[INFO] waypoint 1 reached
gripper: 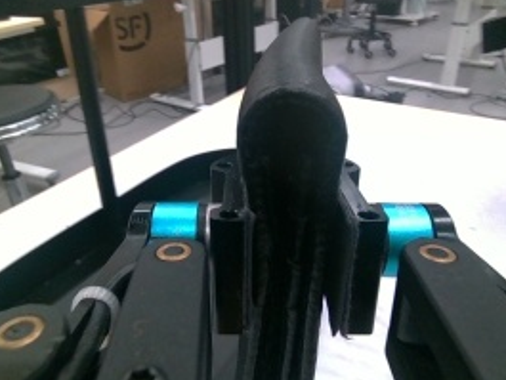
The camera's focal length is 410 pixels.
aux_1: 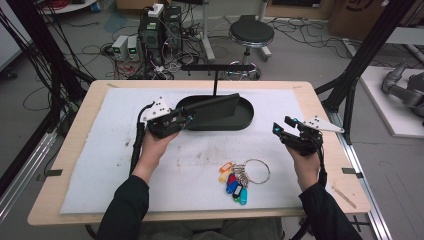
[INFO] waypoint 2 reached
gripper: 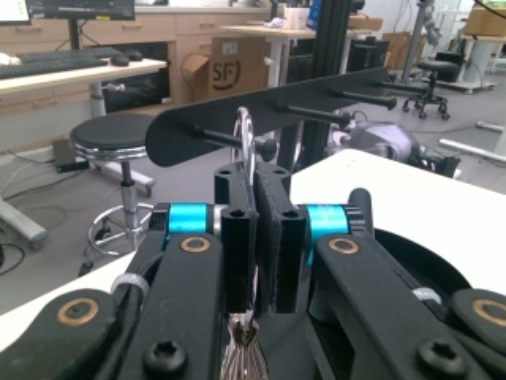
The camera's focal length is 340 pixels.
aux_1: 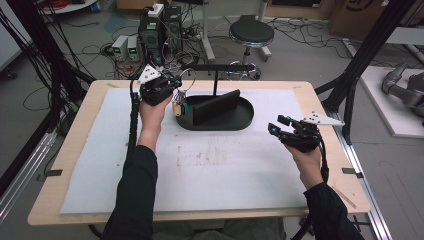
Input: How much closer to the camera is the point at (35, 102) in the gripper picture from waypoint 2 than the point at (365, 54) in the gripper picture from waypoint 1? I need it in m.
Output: 1.9 metres.
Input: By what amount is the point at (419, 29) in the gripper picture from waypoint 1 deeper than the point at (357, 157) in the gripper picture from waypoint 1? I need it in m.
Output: 3.7 metres.
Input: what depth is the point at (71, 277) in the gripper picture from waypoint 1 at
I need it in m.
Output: 0.3 metres.
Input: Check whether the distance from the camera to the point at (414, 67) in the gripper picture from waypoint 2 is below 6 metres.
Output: Yes.
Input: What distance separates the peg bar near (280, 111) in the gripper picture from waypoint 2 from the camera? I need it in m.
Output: 0.2 metres.
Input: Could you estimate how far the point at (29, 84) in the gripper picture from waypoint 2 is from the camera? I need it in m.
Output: 1.0 metres.
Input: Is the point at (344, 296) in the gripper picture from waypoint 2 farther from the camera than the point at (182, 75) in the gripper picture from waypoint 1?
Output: No.
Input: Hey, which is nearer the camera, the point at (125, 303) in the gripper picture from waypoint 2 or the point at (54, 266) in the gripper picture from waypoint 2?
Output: The point at (125, 303) in the gripper picture from waypoint 2.
